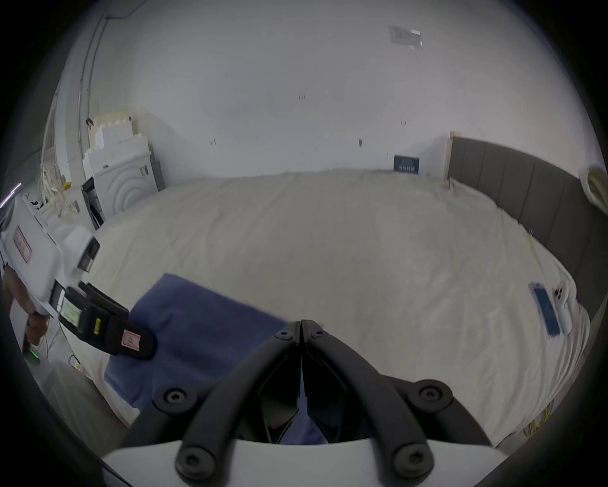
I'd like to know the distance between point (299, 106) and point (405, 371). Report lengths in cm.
120.3
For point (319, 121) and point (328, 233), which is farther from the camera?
point (319, 121)
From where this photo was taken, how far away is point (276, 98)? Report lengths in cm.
84.3
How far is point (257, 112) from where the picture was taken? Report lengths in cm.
90.3
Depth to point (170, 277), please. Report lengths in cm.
29.1
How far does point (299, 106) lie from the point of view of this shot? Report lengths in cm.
86.2
